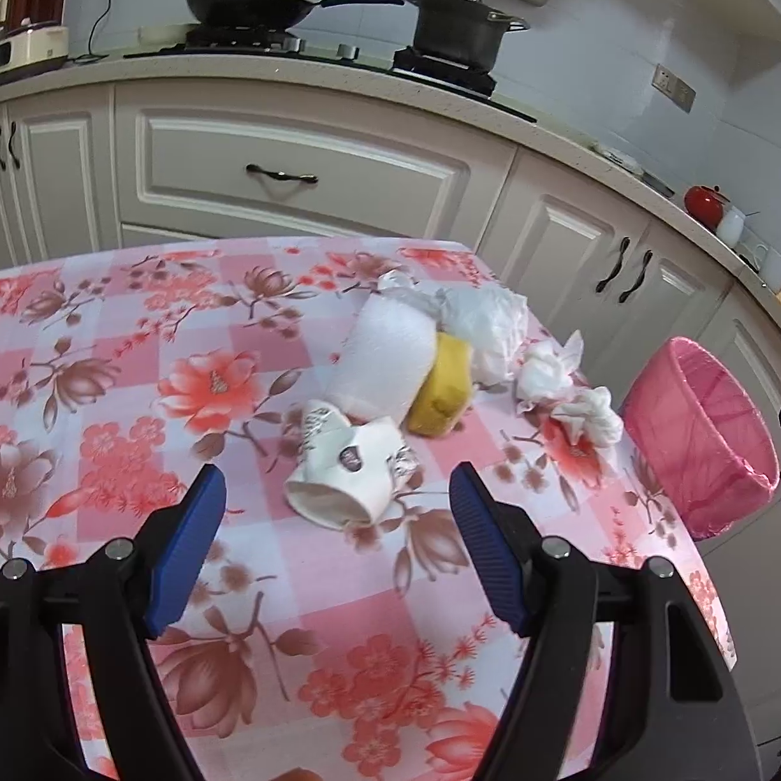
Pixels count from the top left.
Question: depth from camera for the pink floral checked cloth
A rough figure will do.
Answer: 21 cm

Question: Looking at this picture, how long is the yellow sponge? A rough figure will do.
Answer: 7 cm

